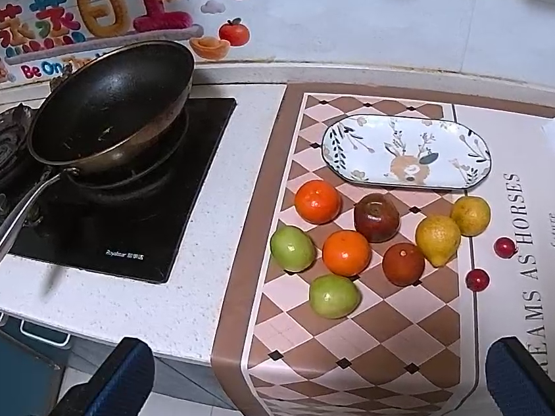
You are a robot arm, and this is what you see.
The brownish apple vs the oval plate at pixel 376,150: smaller in real life is the brownish apple.
Looking at the image, the brownish apple is positioned relative to the black pan at pixel 110,112 in this vertical direction: down.
Given the location of the checkered cloth at pixel 383,364, the move that brings the brownish apple at pixel 376,218 there in camera terms is 0 inches right, 7 inches down and 3 inches back.
The horizontal direction the oval plate at pixel 376,150 must move in the image to reach the black pan at pixel 110,112 is left.
Looking at the image, the oval plate at pixel 376,150 is positioned relative to the brownish apple in this vertical direction: up.
